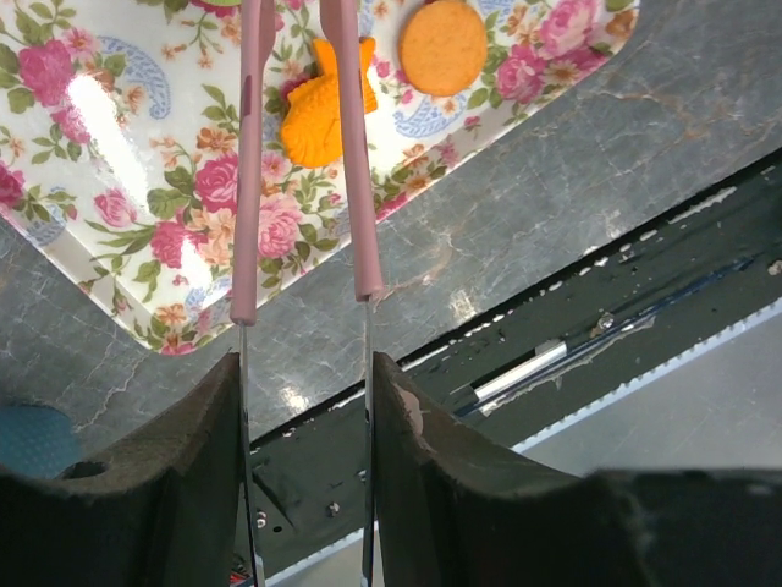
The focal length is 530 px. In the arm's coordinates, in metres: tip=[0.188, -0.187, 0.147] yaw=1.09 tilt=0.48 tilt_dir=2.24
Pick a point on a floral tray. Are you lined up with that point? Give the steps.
Floral tray: at (66, 97)
Spot straight below the gripper: (252, 219)
Offset right in the image ~ -0.077 m
Offset up in the image ~ 0.061 m
Image right, in the arm's axes = (cos(yaw), sin(yaw)) = (cos(1.09), sin(1.09)) = (0.462, 0.887)
Image up, in the arm's axes = (-sin(yaw), cos(yaw)) = (-0.887, 0.462)
Move = offset right * image right + offset up * image up = -0.077 * (0.462, 0.887) + 0.061 * (-0.887, 0.462) = (-0.090, -0.040) m
Target = tip + move = (0.188, -0.187) + (-0.090, -0.040) = (0.098, -0.227) m
Length of the move = sqrt((-0.090)**2 + (-0.040)**2) = 0.098 m
Lined up (within 0.02 m)? 0.098 >= 0.02, so no
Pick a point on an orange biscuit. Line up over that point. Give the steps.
Orange biscuit: at (444, 43)
Spot straight below the gripper: (252, 219)
Offset right in the image ~ 0.092 m
Offset up in the image ~ 0.081 m
Image right, in the arm's axes = (cos(yaw), sin(yaw)) = (cos(1.09), sin(1.09)) = (0.462, 0.887)
Image up, in the arm's axes = (-sin(yaw), cos(yaw)) = (-0.887, 0.462)
Move = offset right * image right + offset up * image up = 0.092 * (0.462, 0.887) + 0.081 * (-0.887, 0.462) = (-0.029, 0.119) m
Target = tip + move = (0.188, -0.187) + (-0.029, 0.119) = (0.159, -0.068) m
Length of the move = sqrt((-0.029)**2 + 0.119**2) = 0.122 m
Already lined up (within 0.02 m)? 0.122 >= 0.02, so no
